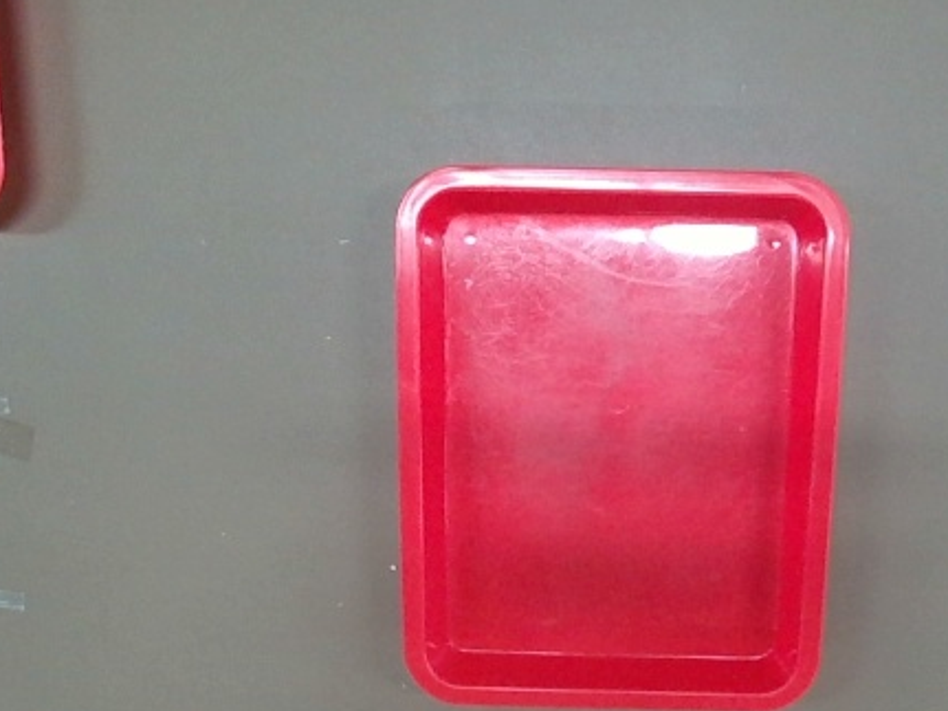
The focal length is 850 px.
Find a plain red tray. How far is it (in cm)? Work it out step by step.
Location: (623, 436)
Opposite edges: (614, 707), (623, 172)
Apparent span = √((623 − 614)² + (707 − 172)²) = 535 px
Physical span ≈ 32.8 cm
Depth = focal length × physical span / apparent span = 850 × 32.8 / 535 = 52.1 cm
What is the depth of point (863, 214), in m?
0.516
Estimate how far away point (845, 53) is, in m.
0.500
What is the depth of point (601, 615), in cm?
56.0
